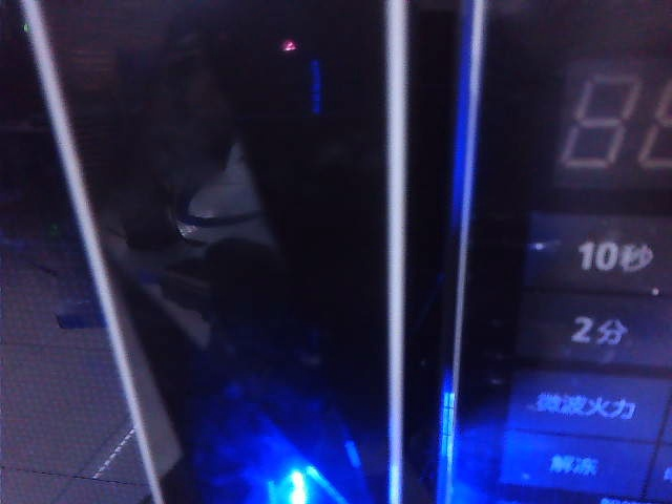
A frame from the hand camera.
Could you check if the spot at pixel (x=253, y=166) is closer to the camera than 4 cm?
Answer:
nope
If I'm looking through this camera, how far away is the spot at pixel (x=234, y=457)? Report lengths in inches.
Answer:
2.6
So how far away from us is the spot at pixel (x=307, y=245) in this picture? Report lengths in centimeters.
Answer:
5.4
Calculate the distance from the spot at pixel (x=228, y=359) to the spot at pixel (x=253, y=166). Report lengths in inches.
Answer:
1.0
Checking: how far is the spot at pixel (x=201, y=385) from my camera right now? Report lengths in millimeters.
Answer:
63
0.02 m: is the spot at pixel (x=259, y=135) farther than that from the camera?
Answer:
yep
